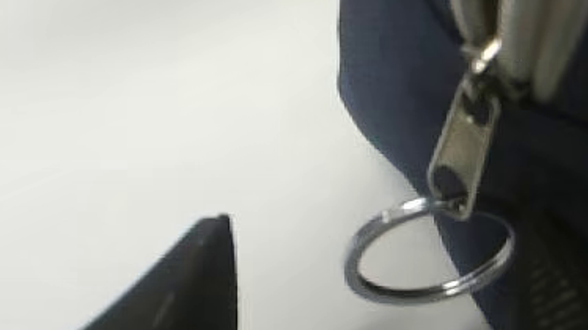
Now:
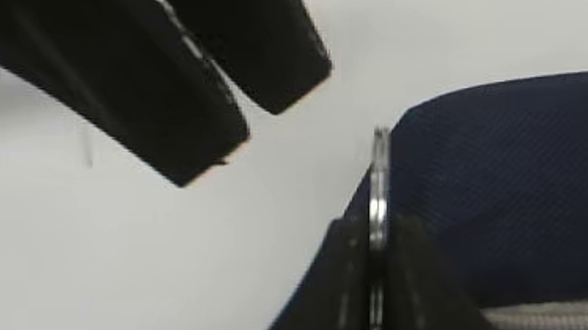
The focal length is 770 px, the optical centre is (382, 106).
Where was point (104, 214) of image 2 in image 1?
out of view
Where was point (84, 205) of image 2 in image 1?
out of view
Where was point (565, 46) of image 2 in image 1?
out of view
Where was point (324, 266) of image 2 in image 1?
on the gripper
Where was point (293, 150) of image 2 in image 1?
out of view
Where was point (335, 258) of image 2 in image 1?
on the gripper
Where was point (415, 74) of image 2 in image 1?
out of view
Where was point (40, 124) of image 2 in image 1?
out of view
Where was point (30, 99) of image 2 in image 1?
out of view
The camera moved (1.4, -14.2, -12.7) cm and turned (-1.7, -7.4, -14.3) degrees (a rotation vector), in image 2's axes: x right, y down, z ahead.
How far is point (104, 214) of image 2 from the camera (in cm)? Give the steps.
Match in image 1: out of view, so can't triangulate
Estimated depth: about 42.5 cm
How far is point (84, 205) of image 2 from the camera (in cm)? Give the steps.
Match in image 1: out of view, so can't triangulate
Estimated depth: about 42.9 cm
